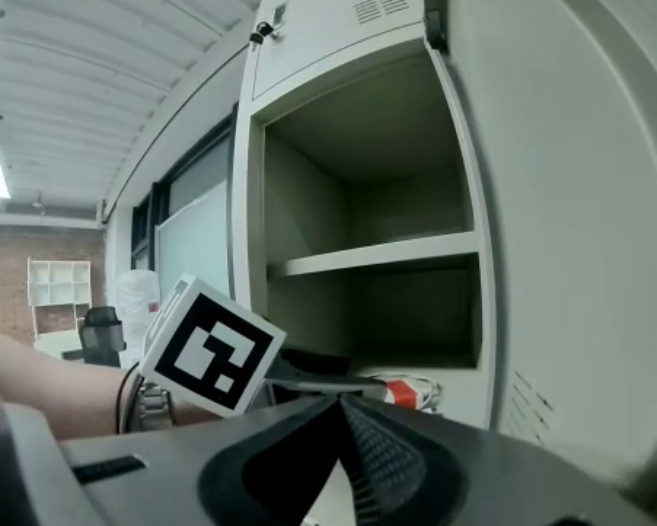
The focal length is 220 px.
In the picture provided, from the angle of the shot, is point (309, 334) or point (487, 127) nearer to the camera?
point (487, 127)

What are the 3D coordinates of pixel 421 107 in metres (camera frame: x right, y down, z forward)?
(0.140, -0.245, 0.293)

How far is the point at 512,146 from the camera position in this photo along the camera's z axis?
0.095 metres

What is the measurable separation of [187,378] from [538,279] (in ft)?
0.644

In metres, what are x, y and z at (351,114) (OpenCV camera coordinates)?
(0.033, -0.226, 0.305)

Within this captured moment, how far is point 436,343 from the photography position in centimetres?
51.3

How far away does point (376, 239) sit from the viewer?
0.612 meters

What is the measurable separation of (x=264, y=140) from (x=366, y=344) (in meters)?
0.543

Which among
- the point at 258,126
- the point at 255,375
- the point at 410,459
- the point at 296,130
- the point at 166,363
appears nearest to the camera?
the point at 410,459

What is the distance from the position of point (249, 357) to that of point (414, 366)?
38.1cm

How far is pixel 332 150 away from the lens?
1.367 ft

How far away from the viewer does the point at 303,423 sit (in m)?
0.067

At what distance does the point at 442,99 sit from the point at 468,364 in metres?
0.460

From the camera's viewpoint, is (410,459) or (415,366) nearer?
(410,459)

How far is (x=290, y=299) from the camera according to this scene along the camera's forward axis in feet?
1.104

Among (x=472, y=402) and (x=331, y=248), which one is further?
(x=331, y=248)

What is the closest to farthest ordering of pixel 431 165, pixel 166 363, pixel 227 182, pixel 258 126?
pixel 166 363 < pixel 258 126 < pixel 431 165 < pixel 227 182

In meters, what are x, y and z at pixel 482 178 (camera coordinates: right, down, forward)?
(0.115, -0.067, 0.143)

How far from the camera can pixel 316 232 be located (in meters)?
0.455

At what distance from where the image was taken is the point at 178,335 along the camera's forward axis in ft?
0.342

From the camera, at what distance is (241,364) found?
0.116 meters

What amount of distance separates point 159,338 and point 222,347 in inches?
1.39

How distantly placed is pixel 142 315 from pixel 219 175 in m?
1.292
